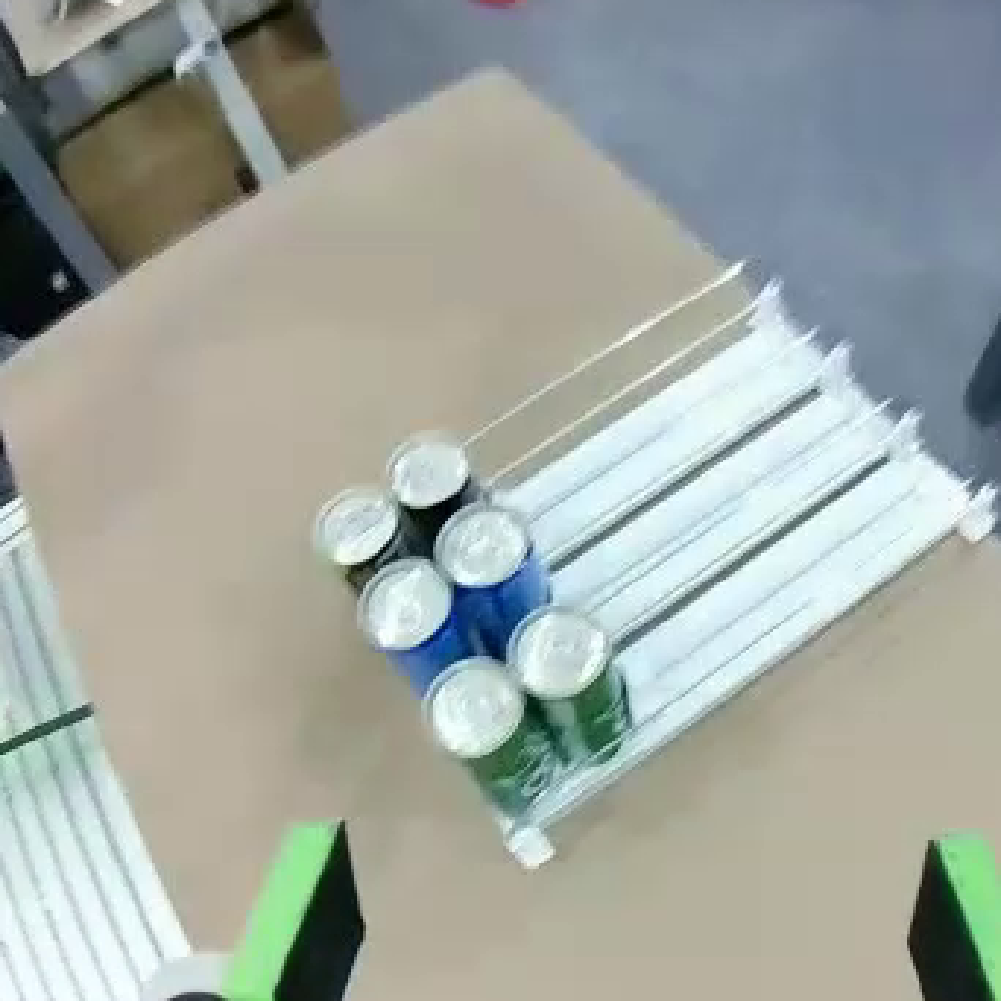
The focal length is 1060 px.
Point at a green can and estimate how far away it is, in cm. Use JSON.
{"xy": [566, 668], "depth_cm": 53.7}
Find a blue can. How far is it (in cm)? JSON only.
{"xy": [487, 557], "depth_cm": 57.0}
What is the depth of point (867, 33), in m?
2.228
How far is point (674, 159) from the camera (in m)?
2.102
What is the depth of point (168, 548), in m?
0.773
